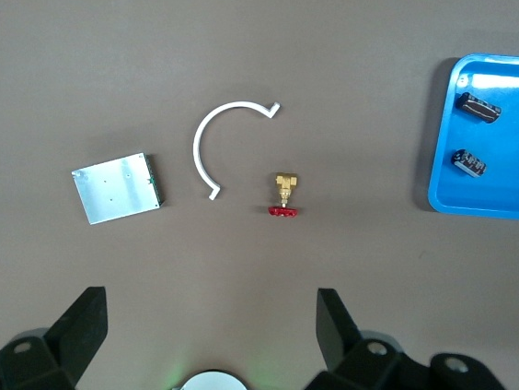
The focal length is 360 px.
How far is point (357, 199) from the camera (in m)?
0.64
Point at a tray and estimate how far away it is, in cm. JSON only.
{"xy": [488, 205], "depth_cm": 63.0}
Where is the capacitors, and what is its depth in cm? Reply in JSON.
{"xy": [469, 162], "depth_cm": 59.3}
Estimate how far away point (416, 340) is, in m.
0.69
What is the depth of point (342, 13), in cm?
58.1
